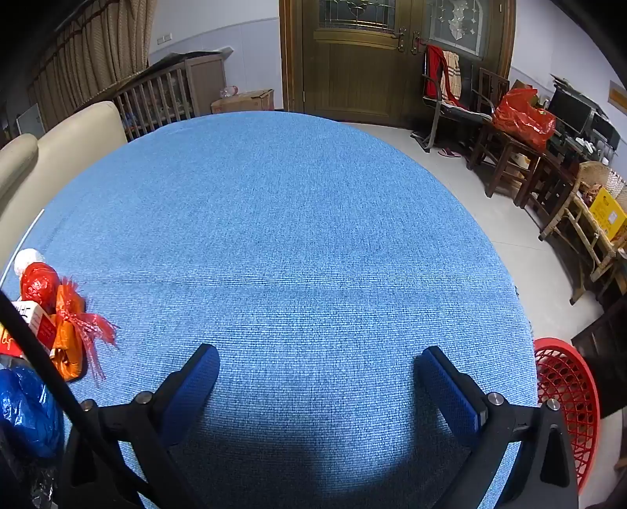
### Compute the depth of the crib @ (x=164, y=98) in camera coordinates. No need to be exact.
118 centimeters

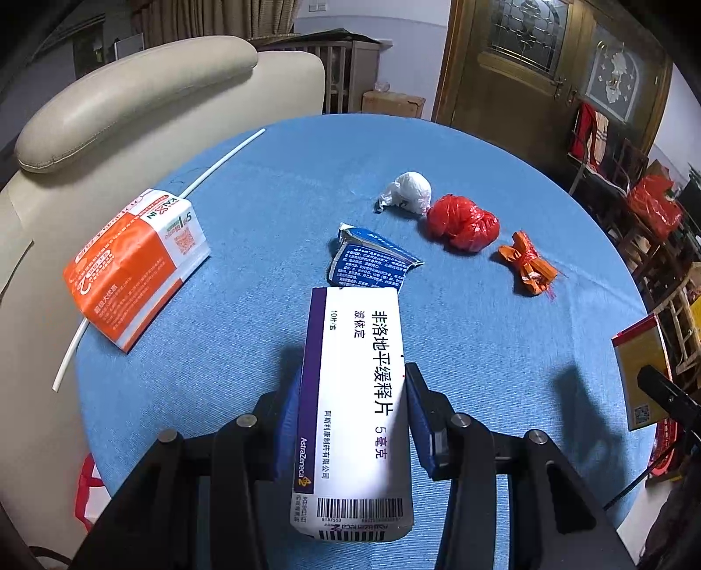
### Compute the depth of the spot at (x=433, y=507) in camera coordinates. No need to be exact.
13 centimeters

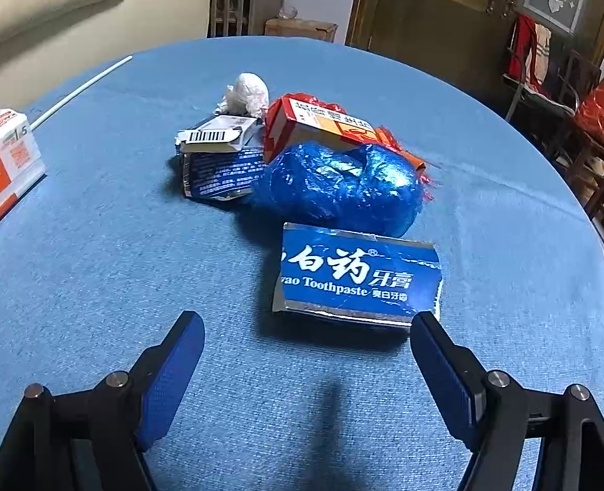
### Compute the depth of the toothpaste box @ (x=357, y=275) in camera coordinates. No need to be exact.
15 centimeters

